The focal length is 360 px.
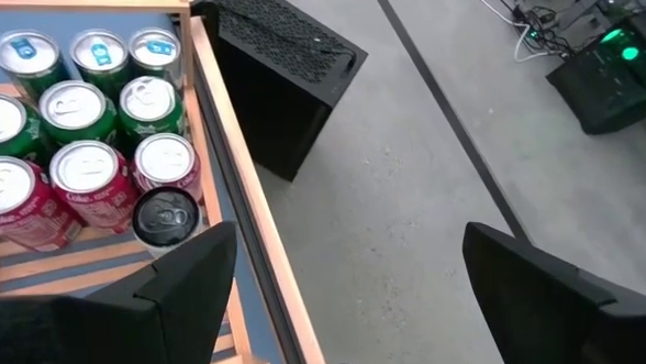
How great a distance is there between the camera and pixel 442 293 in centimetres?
141.5

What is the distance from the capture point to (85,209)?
332mm

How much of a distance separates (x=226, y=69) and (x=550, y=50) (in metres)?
2.182

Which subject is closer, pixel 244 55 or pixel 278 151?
pixel 244 55

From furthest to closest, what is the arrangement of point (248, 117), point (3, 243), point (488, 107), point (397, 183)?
point (488, 107) > point (397, 183) > point (248, 117) > point (3, 243)

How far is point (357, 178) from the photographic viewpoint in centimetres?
151.4

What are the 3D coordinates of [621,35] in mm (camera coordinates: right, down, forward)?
(1530, -750, 1816)

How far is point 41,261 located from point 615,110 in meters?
2.483

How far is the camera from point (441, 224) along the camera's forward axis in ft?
5.051

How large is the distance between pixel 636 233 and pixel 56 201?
94.71 inches

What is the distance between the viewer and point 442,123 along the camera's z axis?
177.1 cm

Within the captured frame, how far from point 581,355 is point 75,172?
37.7 cm

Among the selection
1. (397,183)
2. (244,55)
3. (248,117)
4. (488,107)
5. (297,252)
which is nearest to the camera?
(244,55)

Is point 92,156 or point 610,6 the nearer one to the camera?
point 92,156

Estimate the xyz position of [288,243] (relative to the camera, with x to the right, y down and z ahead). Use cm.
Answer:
(-12.8, 22.8, 132.8)

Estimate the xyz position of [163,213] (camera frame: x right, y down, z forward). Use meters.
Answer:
(-0.135, 0.027, 0.300)

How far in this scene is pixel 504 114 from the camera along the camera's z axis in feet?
6.309

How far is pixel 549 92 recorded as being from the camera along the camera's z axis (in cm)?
210.3

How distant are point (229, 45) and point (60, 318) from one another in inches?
37.96

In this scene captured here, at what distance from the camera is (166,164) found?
348mm

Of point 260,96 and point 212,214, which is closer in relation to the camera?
point 212,214

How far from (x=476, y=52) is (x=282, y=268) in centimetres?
204.8

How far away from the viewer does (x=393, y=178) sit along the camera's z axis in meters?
1.566
